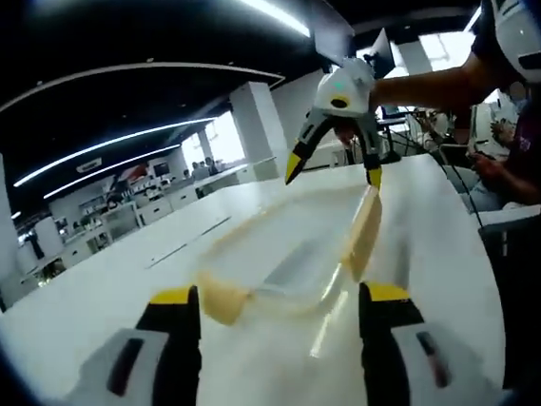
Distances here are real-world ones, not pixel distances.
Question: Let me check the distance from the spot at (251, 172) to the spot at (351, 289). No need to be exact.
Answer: 3.3 m

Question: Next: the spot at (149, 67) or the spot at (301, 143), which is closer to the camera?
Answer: the spot at (301, 143)

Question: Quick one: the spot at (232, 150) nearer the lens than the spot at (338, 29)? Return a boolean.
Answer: false

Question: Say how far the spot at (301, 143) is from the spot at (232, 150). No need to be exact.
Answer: 5.5 m

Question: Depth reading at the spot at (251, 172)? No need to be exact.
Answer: 3.4 m

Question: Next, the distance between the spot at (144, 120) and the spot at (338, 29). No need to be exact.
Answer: 4.6 m

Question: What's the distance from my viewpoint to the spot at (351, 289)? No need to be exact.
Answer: 0.2 m

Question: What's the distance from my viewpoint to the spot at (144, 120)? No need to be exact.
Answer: 3.7 m

